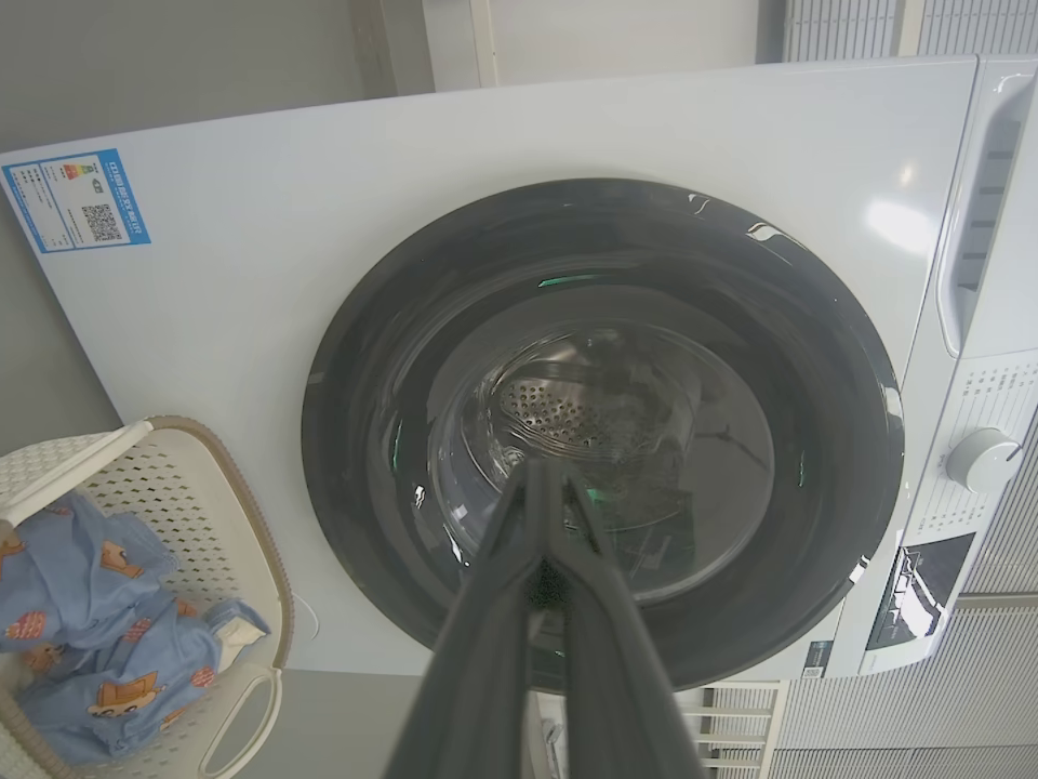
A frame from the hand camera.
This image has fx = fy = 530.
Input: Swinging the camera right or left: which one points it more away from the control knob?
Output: left
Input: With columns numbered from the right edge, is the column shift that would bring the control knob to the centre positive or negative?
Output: positive
